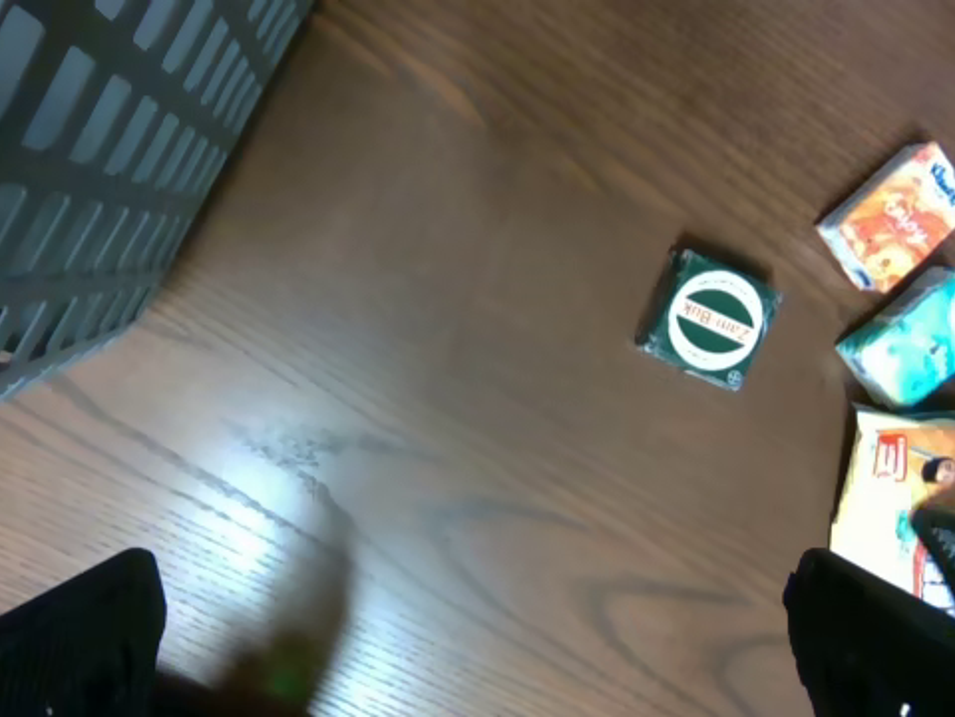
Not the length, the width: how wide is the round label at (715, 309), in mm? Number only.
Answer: 54
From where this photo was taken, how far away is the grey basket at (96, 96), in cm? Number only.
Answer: 17.5
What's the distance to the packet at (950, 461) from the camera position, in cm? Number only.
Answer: 39.9
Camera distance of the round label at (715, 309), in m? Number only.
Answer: 0.362
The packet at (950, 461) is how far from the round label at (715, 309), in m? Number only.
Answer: 0.190
